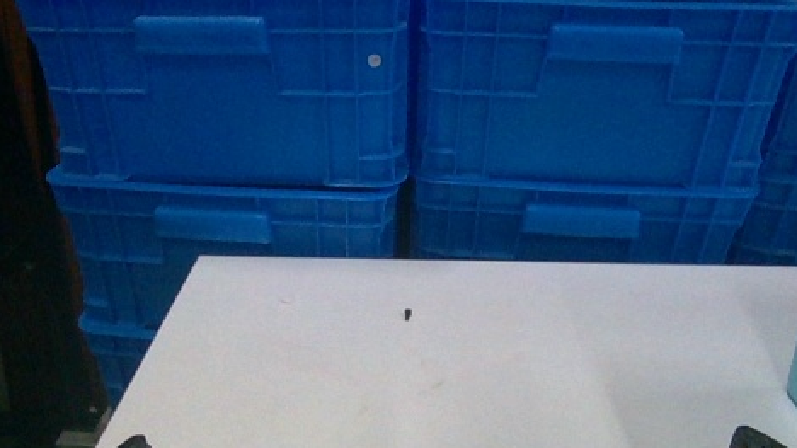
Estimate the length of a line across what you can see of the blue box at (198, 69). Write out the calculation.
Actual span ≈ 29.9 cm
Opposite edges: (43, 69), (406, 69)
Apparent span = 406 - 43 = 363 px
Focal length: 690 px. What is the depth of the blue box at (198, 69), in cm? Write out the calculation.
Depth = focal length × actual span / apparent span = 690 × 29.9 / 363 = 56.8 cm
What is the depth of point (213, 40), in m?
0.520
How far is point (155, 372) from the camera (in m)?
0.468
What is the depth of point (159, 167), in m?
0.593
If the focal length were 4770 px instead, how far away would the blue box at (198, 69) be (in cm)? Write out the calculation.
Depth = focal length × actual span / apparent span = 4770 × 29.9 / 363 = 392.9 cm
